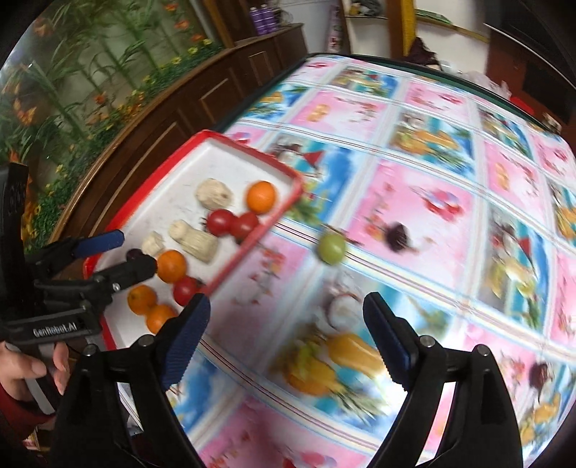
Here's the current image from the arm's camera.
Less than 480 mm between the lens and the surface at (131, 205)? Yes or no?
yes
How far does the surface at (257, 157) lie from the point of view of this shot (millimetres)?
254 mm
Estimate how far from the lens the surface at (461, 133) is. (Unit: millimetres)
229 mm
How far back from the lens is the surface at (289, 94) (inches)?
13.4 in
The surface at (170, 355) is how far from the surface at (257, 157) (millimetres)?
235 mm
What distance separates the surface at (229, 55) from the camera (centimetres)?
88.1 cm
